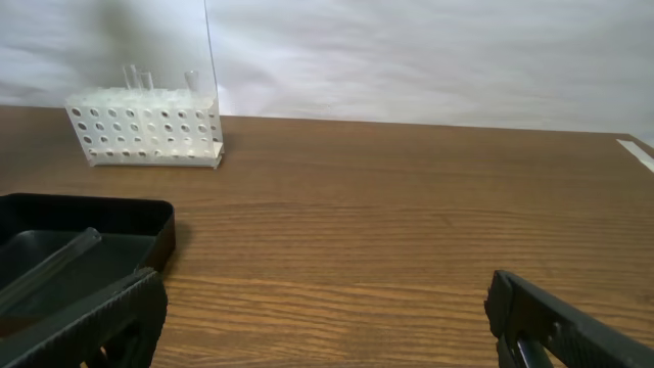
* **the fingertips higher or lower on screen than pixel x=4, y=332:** Higher
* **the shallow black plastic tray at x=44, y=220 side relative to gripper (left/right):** Left
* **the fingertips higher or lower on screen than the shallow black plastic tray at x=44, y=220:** Lower
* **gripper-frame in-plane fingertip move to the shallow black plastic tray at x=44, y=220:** 29.7 centimeters left, 12.1 centimeters down
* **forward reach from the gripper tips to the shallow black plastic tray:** 20.9 centimeters
